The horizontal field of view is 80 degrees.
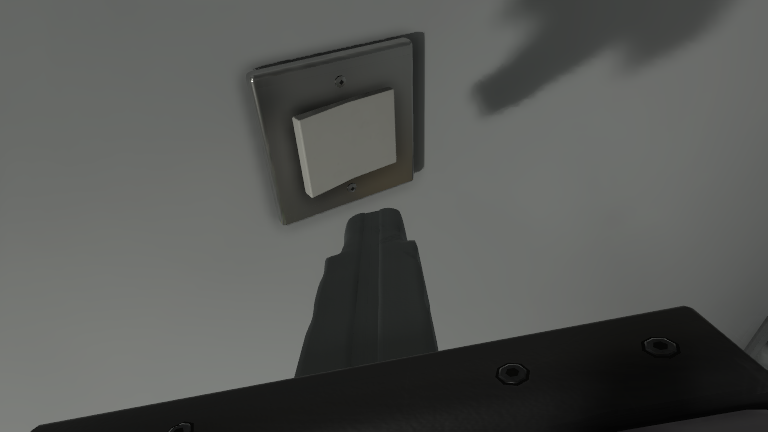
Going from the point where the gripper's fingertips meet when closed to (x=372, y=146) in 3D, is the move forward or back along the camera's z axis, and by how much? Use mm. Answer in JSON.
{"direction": "forward", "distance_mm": 62}

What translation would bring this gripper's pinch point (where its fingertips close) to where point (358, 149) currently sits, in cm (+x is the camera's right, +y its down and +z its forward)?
(-1.2, -4.4, 5.8)

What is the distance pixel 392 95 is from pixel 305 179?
0.062 meters

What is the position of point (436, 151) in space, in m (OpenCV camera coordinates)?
(0.034, -0.041, 0.294)

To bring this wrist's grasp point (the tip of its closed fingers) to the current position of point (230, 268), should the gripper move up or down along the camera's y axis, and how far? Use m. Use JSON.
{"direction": "down", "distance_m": 0.021}

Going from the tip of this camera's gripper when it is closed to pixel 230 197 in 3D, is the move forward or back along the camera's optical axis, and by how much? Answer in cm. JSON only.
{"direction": "forward", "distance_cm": 5.2}

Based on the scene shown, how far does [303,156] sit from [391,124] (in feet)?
0.174

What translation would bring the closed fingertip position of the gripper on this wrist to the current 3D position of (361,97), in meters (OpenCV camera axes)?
(-0.009, -0.068, 0.044)

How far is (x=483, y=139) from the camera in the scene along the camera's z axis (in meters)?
0.309

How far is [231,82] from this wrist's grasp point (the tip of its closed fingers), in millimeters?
99

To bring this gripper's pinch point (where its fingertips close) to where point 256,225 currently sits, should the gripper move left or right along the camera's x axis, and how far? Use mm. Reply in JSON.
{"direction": "left", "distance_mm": 69}

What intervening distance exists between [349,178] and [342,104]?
42mm

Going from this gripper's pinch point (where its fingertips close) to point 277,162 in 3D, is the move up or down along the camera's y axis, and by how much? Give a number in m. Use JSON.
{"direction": "up", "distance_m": 0.036}

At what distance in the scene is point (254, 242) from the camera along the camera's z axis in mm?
260

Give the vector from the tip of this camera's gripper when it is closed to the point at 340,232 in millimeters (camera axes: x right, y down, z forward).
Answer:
(-25, 1, 103)

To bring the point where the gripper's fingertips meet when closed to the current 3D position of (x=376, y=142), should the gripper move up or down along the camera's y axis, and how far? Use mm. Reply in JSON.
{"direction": "up", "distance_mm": 49}

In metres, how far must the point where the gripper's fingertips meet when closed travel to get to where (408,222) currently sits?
0.131

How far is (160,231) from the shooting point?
0.748 feet

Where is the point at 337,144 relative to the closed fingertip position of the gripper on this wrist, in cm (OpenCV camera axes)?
(-2.2, -4.5, 4.7)

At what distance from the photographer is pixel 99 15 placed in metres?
0.172
